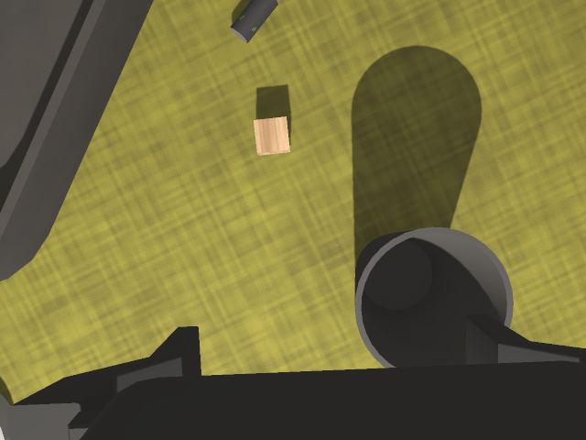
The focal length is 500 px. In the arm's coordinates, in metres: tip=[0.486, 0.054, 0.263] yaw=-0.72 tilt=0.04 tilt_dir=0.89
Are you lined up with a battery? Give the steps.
Battery: pixel (253, 18)
Going straight down, the gripper lands at: (311, 260)
Error right in the image: about -0.030 m
Error up in the image: about 0.151 m
Image right, in the arm's axes = (cos(yaw), sin(yaw)) = (cos(-0.72), sin(-0.72)) = (0.752, -0.659)
Image up, in the arm's axes = (-sin(yaw), cos(yaw)) = (0.659, 0.752)
Move = error right * image right + error up * image up = -0.030 * (0.752, -0.659) + 0.151 * (0.659, 0.752) = (0.077, 0.133) m
New position = tip + move = (0.486, 0.054) + (0.077, 0.133) = (0.563, 0.187) m
Length of the move = sqrt(0.077^2 + 0.133^2) = 0.154 m
Lined up (within 0.02 m)? 0.154 >= 0.02, so no
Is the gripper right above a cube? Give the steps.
Cube: pixel (271, 136)
Going straight down, the gripper lands at: (311, 260)
Error right in the image: about -0.022 m
Error up in the image: about 0.079 m
Image right, in the arm's axes = (cos(yaw), sin(yaw)) = (cos(-0.72), sin(-0.72)) = (0.752, -0.659)
Image up, in the arm's axes = (-sin(yaw), cos(yaw)) = (0.659, 0.752)
Move = error right * image right + error up * image up = -0.022 * (0.752, -0.659) + 0.079 * (0.659, 0.752) = (0.036, 0.074) m
New position = tip + move = (0.486, 0.054) + (0.036, 0.074) = (0.522, 0.128) m
Length of the move = sqrt(0.036^2 + 0.074^2) = 0.082 m
Lined up (within 0.02 m)? 0.082 >= 0.02, so no
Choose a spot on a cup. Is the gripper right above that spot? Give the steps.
Cup: pixel (427, 295)
Going straight down, the gripper lands at: (311, 260)
Error right in the image: about 0.073 m
Error up in the image: about -0.025 m
Image right, in the arm's axes = (cos(yaw), sin(yaw)) = (cos(-0.72), sin(-0.72)) = (0.752, -0.659)
Image up, in the arm's axes = (-sin(yaw), cos(yaw)) = (0.659, 0.752)
Move = error right * image right + error up * image up = 0.073 * (0.752, -0.659) + (-0.025) * (0.659, 0.752) = (0.038, -0.067) m
New position = tip + move = (0.486, 0.054) + (0.038, -0.067) = (0.524, -0.013) m
Length of the move = sqrt(0.038^2 + (-0.067)^2) = 0.077 m
Lined up (within 0.02 m)? 0.077 >= 0.02, so no
